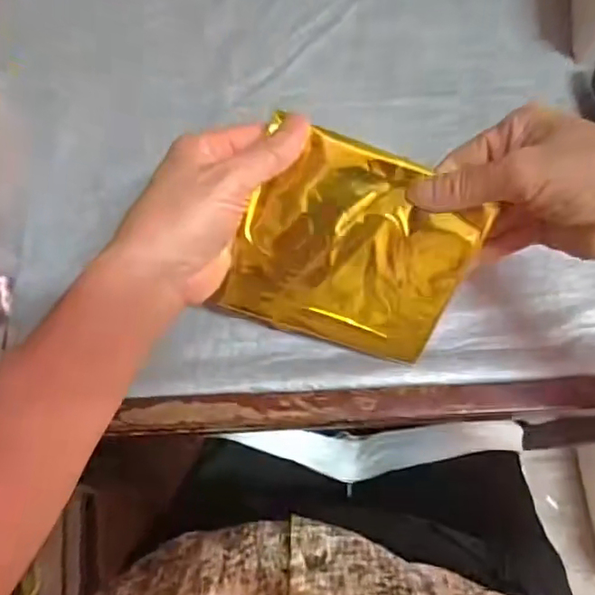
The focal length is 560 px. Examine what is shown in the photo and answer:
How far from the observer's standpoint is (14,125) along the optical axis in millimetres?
449

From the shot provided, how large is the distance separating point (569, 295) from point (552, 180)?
148 millimetres

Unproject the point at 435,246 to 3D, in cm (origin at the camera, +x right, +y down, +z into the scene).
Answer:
(8.4, -3.1, 34.4)

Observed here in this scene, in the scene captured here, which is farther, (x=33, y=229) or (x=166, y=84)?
(x=166, y=84)

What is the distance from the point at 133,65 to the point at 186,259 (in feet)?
0.82

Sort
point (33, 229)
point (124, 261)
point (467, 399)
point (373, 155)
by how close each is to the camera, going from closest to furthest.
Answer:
point (124, 261), point (373, 155), point (467, 399), point (33, 229)

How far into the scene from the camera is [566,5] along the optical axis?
48.7 centimetres

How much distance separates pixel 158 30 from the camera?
479mm

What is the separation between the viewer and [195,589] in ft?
1.01

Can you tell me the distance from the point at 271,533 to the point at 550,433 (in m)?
0.85

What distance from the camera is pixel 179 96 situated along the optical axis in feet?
1.51

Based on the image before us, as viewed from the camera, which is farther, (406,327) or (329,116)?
(329,116)

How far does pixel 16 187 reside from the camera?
0.43m

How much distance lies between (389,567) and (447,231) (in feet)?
0.65

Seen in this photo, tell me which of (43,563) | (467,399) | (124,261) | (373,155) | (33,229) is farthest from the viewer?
(43,563)

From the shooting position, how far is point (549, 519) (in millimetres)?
1027

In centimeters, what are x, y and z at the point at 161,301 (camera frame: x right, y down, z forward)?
(-7.2, 0.2, 29.9)

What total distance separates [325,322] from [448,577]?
175 mm

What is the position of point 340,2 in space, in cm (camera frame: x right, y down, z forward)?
(3.9, -26.6, 50.7)

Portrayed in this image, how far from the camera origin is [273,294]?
355 millimetres

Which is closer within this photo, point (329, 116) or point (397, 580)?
point (397, 580)

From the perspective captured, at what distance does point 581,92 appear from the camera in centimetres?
45.9

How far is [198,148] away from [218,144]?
0.01 m
